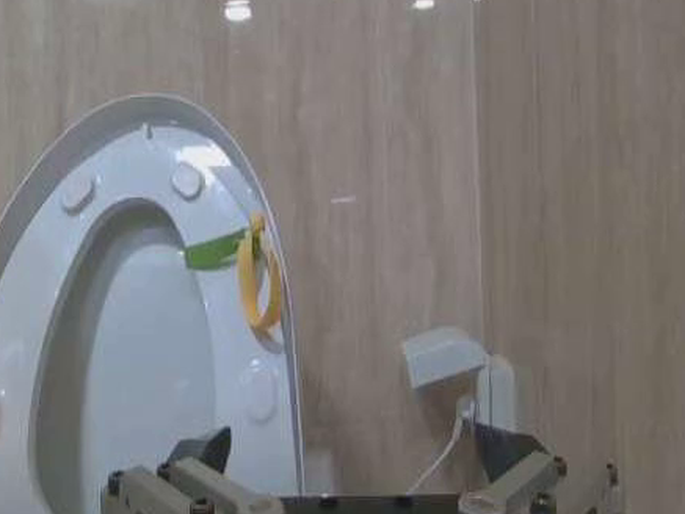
how far away is the point at [301, 168] from the camera in this shot
Report lengths in inches.
Around 35 in
What depth would a depth sensor at the camera report for the point at [478, 187] (inches)?
Around 34 in
How far off is the point at [478, 187] from the point at [430, 68] (inches)?
Around 7 in
How far away from the viewer does the point at [637, 8] sit (inches)?
Around 18 in
